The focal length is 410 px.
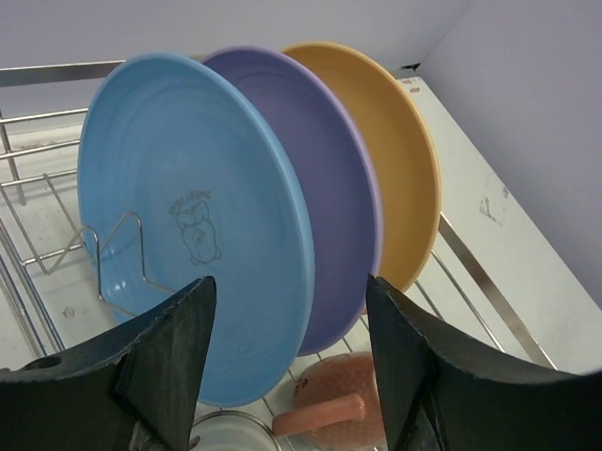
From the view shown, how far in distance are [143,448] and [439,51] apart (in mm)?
785

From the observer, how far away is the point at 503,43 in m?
0.646

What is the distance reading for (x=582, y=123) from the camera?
0.596 metres

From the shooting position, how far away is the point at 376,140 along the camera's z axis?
0.259 metres

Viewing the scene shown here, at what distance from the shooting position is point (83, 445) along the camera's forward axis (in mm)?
61

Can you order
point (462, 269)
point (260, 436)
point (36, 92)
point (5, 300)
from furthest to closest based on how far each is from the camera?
point (462, 269)
point (36, 92)
point (5, 300)
point (260, 436)

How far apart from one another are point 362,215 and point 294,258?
0.159ft

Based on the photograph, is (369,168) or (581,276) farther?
(581,276)

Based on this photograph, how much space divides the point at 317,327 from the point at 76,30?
0.295m

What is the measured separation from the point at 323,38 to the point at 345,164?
370mm

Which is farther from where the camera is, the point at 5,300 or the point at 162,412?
the point at 5,300

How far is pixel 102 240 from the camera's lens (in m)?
0.276

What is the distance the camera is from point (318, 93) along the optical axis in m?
0.205

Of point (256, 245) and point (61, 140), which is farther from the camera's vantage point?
point (61, 140)

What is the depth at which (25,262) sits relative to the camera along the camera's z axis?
29.3cm

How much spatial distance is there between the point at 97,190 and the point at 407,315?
24.3 centimetres

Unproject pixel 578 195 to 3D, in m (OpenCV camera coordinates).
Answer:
(0.436, -0.047, 0.625)

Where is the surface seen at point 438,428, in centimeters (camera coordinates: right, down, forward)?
(2.5, 3.7, 7.3)

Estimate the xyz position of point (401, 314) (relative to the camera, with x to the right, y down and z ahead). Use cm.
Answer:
(2.5, 2.2, 9.9)

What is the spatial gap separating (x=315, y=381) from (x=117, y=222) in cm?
16.9

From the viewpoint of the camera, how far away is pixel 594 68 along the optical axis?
0.570 meters

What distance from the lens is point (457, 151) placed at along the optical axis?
643 mm

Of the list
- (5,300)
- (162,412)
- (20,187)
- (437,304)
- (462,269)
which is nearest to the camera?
(162,412)
